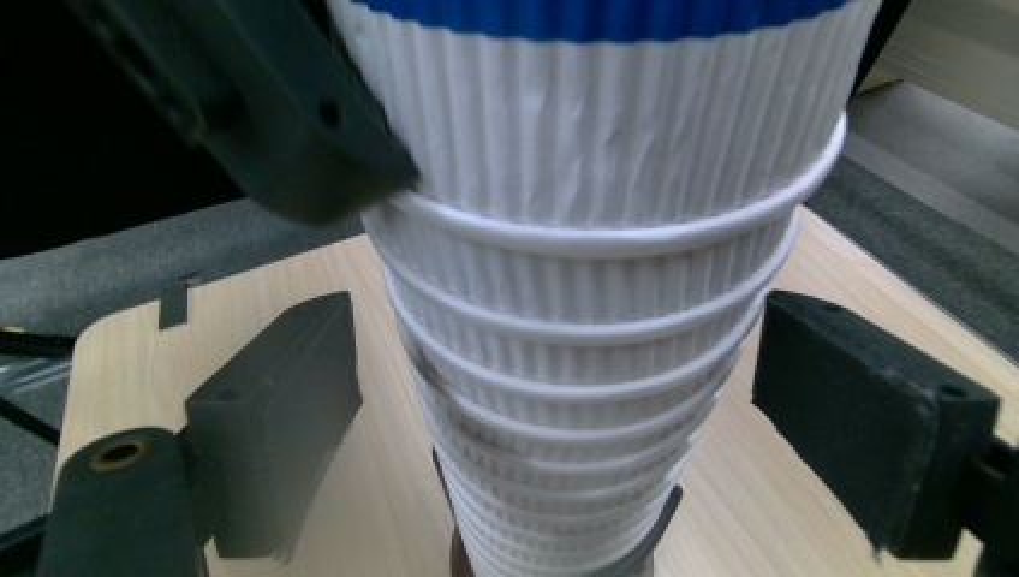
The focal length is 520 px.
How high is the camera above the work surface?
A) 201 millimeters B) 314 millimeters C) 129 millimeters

B) 314 millimeters

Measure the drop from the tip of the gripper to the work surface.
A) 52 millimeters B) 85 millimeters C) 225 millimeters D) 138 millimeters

C) 225 millimeters

